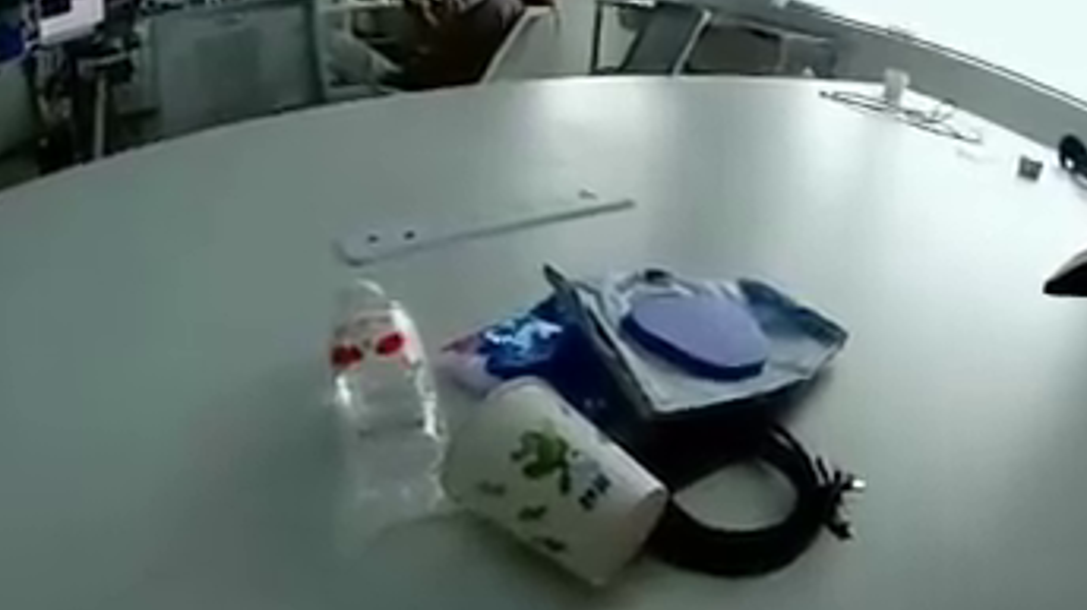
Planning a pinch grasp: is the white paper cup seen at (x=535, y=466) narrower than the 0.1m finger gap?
yep

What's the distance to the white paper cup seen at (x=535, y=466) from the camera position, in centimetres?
27.4cm

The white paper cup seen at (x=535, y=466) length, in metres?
0.092m

